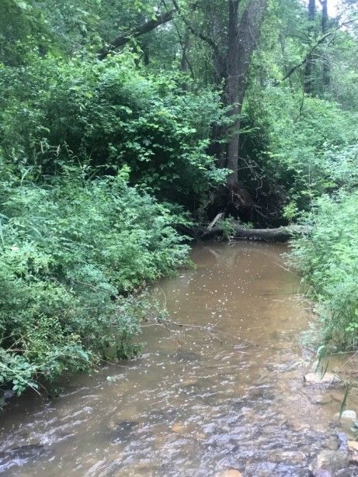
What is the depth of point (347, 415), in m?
3.524
